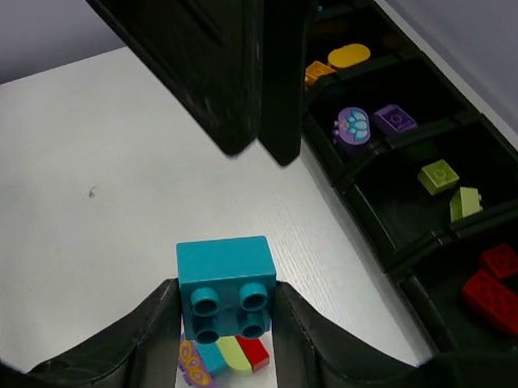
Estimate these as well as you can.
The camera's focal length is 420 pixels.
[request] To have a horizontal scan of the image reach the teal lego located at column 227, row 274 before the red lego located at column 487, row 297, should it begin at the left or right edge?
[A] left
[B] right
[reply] A
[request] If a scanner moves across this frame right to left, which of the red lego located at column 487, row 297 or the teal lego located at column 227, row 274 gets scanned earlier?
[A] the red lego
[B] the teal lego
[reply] A
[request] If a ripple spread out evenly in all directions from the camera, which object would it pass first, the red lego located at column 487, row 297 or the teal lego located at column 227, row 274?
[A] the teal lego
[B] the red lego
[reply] A
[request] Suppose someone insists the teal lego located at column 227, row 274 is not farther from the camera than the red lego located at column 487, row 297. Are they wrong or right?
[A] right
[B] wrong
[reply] A
